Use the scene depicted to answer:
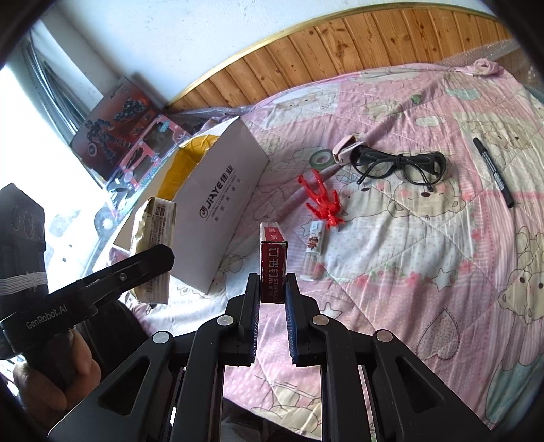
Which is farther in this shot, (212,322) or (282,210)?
(282,210)

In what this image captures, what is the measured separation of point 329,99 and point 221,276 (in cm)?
52.0

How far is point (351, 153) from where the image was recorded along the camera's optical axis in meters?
0.294

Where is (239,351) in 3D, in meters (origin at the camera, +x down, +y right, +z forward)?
(0.046, -0.011, 0.065)

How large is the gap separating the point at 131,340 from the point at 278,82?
0.852 m

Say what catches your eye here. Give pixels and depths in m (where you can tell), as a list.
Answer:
- small printed tube [314,248]: 0.252 m
- pink clip case [345,148]: 0.313 m
- pink patterned quilt [425,272]: 0.169 m
- green tape roll [321,158]: 0.350 m
- black marker [494,173]

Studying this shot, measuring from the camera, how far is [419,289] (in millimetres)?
163

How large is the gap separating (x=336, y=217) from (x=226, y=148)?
0.217 meters

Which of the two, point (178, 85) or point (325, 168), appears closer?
point (325, 168)

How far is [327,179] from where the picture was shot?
320 mm

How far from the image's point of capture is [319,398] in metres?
0.149

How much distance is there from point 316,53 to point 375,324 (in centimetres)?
71.6

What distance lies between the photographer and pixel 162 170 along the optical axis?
0.462m

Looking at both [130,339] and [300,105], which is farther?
[300,105]

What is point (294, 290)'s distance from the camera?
0.338 ft

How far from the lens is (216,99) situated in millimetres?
757

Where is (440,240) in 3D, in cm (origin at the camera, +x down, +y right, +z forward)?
(1.7, 18.9, 17.4)

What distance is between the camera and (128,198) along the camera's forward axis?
0.734m
